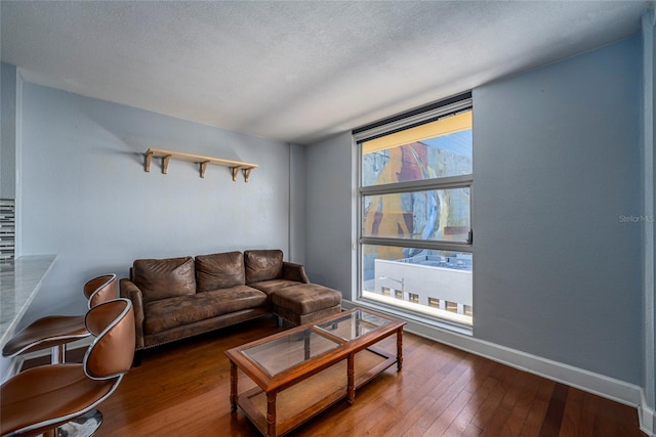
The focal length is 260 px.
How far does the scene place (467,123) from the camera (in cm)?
272

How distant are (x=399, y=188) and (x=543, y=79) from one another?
160 centimetres

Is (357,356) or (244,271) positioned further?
(244,271)

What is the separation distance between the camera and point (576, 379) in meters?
1.97

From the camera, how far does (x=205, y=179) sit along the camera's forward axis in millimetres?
3447

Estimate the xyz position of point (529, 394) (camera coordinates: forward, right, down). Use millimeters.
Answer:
(1891, 1444, 1264)

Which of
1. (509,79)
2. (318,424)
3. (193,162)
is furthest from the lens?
(193,162)

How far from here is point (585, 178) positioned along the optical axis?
1.96 meters

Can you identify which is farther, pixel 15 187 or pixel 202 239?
pixel 202 239

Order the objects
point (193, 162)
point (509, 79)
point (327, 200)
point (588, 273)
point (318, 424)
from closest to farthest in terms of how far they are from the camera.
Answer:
point (318, 424)
point (588, 273)
point (509, 79)
point (193, 162)
point (327, 200)

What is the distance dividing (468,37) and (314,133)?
7.70 feet

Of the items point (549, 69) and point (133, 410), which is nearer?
point (133, 410)

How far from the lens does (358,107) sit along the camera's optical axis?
9.75 feet

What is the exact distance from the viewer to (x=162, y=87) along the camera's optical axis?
2.51m

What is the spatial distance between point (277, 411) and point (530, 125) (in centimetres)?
291

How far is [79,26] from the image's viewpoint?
1.72 m

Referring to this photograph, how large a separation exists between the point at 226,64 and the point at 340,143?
1.99m

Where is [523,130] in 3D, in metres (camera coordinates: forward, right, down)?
(2.25, 1.67, -0.75)

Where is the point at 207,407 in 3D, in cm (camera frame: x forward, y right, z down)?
(177, -81, 127)

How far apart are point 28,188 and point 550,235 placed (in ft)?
14.9

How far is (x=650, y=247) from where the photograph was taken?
1.61 m

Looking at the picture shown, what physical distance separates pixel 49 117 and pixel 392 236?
3.78 meters

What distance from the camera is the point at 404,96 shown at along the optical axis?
2.69m
